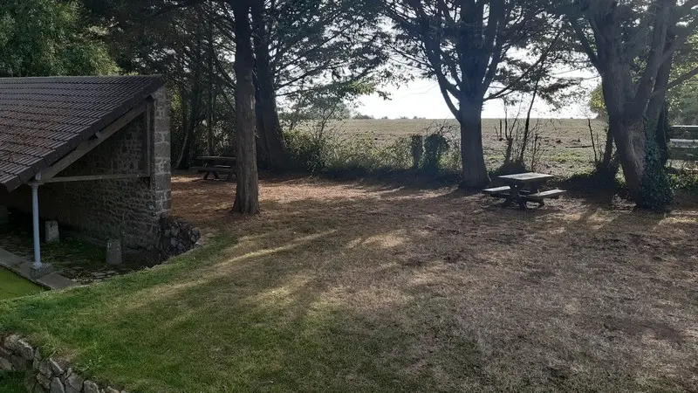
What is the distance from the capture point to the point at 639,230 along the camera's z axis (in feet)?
28.8

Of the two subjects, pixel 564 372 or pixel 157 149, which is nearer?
pixel 564 372

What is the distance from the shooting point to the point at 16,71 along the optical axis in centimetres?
1778

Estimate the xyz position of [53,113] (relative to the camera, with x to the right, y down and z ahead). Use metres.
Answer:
(-5.57, -1.57, 9.97)

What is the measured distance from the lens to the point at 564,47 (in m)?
12.6

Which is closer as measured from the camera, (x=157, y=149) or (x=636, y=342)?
(x=636, y=342)

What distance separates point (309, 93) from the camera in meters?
17.4

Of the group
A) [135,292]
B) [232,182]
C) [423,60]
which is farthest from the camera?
[232,182]

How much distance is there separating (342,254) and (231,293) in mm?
2012

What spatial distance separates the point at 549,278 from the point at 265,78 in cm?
1269

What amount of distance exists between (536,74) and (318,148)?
730 centimetres

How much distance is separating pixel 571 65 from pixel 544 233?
21.2 ft

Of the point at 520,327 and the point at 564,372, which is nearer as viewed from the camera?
the point at 564,372

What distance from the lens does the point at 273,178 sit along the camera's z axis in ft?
54.9

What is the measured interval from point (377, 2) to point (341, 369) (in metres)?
9.93

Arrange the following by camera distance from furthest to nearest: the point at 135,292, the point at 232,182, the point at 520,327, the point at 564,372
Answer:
the point at 232,182, the point at 135,292, the point at 520,327, the point at 564,372

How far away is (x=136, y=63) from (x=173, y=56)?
1290mm

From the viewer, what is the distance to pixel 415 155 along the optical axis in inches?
603

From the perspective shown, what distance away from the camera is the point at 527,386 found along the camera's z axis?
12.7 ft

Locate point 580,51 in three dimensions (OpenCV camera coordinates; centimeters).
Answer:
(540, -338, 1231)

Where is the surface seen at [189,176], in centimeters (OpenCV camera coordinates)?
(-524, -65, 1741)

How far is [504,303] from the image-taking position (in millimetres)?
5465

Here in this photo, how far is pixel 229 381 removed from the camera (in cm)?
405
